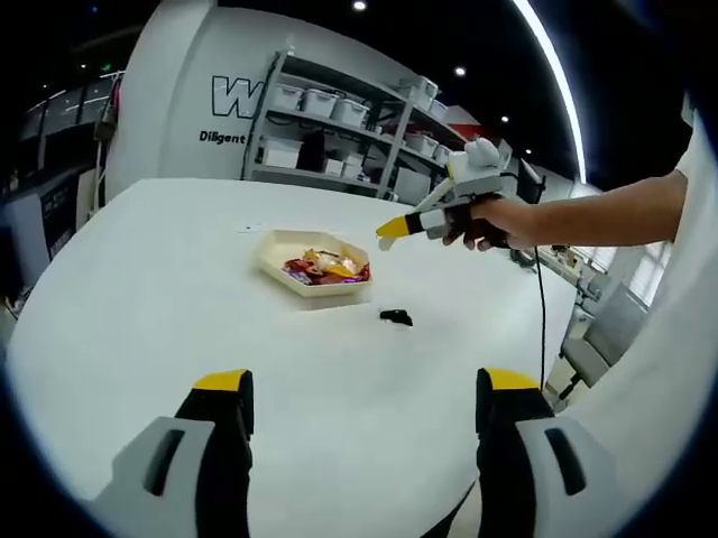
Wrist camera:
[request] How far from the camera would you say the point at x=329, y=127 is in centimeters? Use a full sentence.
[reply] From the lens, the point at x=329, y=127 is about 219.4 centimetres away.
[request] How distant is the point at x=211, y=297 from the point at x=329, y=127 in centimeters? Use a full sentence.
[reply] The straight-line distance between the point at x=329, y=127 and the point at x=211, y=297 is 247.6 centimetres.
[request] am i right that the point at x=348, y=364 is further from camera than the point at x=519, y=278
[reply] No
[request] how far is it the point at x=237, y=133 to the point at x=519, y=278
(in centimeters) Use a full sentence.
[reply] The segment joining the point at x=237, y=133 and the point at x=519, y=278 has a length of 273.6 centimetres.
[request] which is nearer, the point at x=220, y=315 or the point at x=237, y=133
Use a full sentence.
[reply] Of the point at x=220, y=315 and the point at x=237, y=133, the camera is closer to the point at x=220, y=315.
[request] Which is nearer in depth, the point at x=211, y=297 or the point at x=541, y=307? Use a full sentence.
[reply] In this photo, of the point at x=211, y=297 and the point at x=541, y=307, the one closer to the camera is the point at x=211, y=297.
